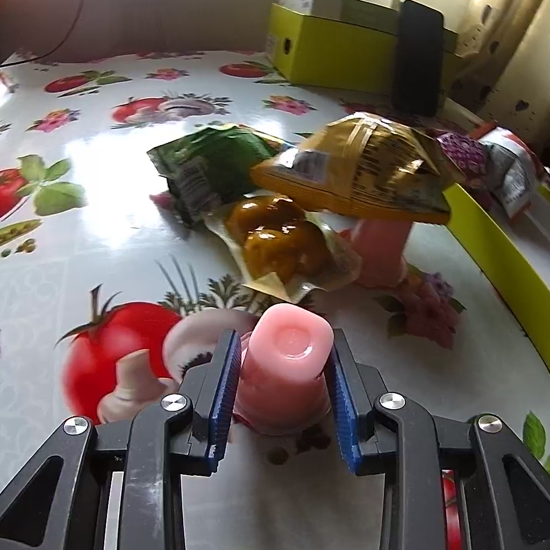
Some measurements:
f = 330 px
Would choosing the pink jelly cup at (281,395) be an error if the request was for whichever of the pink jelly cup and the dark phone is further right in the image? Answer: Yes.
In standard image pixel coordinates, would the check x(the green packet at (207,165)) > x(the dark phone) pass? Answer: No.
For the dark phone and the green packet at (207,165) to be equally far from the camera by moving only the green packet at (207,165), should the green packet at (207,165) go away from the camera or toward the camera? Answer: Away from the camera.
